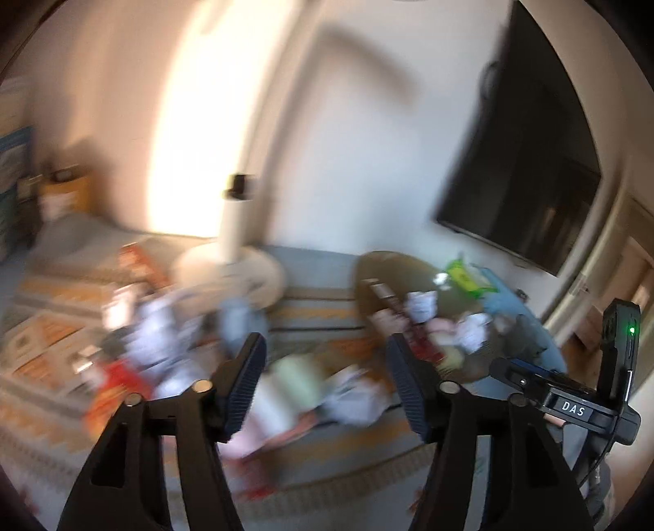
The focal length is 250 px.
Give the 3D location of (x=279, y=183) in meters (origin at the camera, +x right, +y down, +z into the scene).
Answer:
(-0.070, -0.141, 0.374)

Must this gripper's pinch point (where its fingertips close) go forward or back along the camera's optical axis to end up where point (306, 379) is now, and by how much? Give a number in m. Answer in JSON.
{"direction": "forward", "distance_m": 0.065}

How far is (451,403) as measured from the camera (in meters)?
0.064

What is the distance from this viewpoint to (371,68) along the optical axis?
0.936 ft

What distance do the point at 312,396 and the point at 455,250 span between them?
545 mm

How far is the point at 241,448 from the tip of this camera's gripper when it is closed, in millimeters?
109

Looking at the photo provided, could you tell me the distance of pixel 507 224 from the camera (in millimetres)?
438

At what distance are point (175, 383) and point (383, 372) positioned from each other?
0.777 feet

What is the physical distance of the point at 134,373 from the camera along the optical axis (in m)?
0.144

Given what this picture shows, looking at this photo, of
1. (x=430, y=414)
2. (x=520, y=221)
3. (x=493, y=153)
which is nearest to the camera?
(x=430, y=414)

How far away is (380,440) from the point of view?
0.213 metres

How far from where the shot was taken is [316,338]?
306 mm

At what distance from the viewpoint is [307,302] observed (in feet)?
1.162

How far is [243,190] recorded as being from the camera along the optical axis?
0.290 metres

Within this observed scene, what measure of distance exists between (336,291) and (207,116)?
330mm

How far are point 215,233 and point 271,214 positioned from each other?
10.0 centimetres

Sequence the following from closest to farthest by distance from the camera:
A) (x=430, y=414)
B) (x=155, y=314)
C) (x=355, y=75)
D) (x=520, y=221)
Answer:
(x=430, y=414) < (x=155, y=314) < (x=355, y=75) < (x=520, y=221)

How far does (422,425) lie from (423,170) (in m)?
0.459

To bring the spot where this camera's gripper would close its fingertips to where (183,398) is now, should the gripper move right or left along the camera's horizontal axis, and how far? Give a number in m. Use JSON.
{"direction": "left", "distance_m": 0.044}

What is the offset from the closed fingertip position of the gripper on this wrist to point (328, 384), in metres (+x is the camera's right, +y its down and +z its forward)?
(0.004, 0.067, 0.086)

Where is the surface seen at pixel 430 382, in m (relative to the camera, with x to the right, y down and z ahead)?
(0.037, 0.038, 0.077)

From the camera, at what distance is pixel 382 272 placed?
393 millimetres

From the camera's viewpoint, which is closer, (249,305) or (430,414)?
(430,414)

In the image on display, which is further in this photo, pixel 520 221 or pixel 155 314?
pixel 520 221

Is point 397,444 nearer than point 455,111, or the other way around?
point 397,444

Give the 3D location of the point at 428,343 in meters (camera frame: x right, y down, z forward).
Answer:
(0.127, 0.086, 0.280)

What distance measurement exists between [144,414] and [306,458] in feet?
0.580
